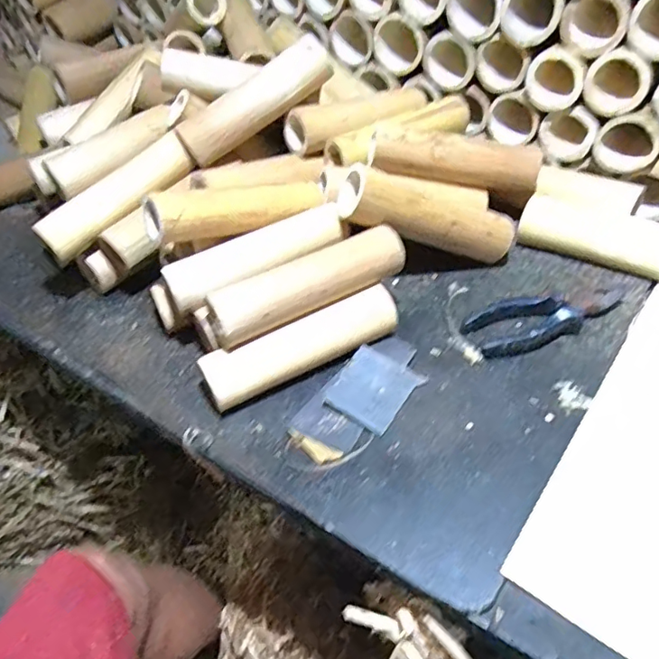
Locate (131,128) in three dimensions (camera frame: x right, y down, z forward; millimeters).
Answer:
(-232, -235, 631)

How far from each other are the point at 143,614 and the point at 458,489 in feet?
1.075

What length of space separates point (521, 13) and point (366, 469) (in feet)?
1.584

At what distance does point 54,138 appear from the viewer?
76.3cm

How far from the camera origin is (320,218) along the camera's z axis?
0.536 metres

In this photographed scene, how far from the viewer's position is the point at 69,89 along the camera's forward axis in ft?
2.491

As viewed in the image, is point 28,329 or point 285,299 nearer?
point 285,299

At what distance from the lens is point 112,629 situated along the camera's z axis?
1.454 ft

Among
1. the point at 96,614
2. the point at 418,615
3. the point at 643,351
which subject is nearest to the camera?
the point at 418,615

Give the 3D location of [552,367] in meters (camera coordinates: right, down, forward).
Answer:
(0.198, 0.034, 0.481)

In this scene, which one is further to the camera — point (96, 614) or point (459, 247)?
point (459, 247)

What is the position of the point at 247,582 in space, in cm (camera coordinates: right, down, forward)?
(-11.3, 35.0, 74.7)

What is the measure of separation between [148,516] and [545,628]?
2.442 feet

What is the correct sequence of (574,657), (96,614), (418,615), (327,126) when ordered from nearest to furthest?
(574,657)
(418,615)
(96,614)
(327,126)

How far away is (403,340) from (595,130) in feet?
1.041

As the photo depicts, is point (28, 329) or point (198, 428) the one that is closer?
point (198, 428)

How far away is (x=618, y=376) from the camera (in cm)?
47.1

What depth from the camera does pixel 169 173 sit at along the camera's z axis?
0.581 m

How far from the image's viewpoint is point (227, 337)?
439 millimetres

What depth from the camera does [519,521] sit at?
1.256 ft

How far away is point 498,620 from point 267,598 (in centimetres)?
43.9

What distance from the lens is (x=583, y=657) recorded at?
1.073 ft

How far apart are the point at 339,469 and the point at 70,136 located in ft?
1.859
